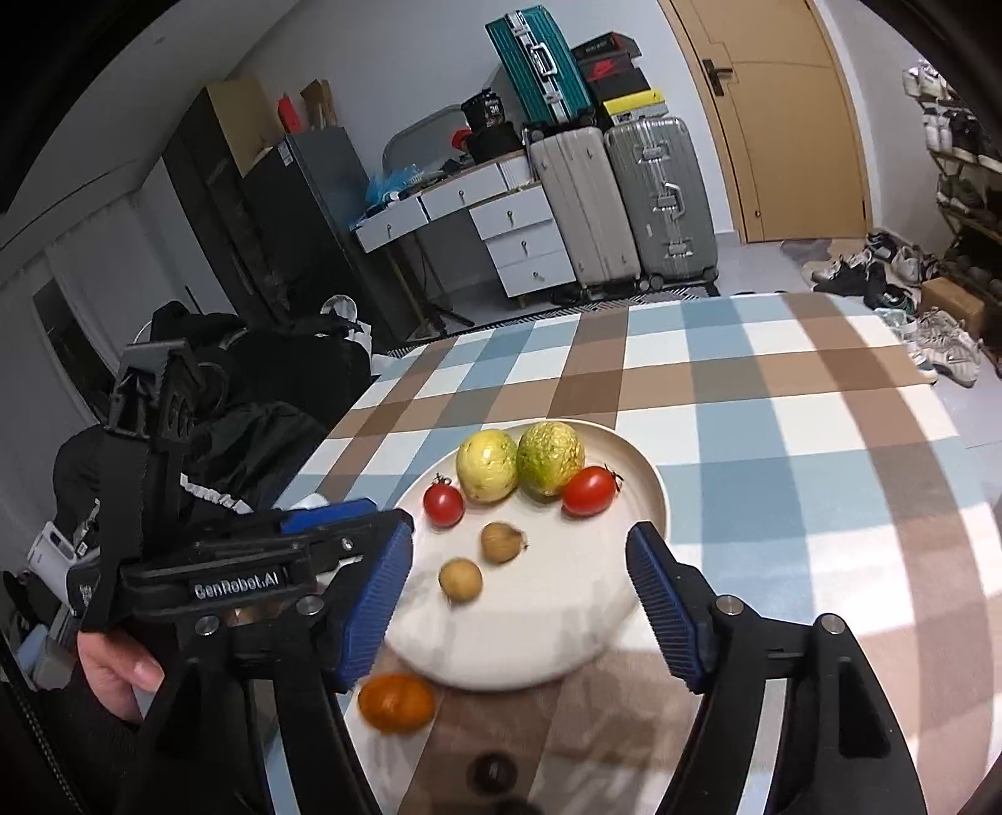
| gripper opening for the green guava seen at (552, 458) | 45 mm |
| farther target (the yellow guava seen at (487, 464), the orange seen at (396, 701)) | the yellow guava |
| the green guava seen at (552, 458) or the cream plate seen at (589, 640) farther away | the green guava |
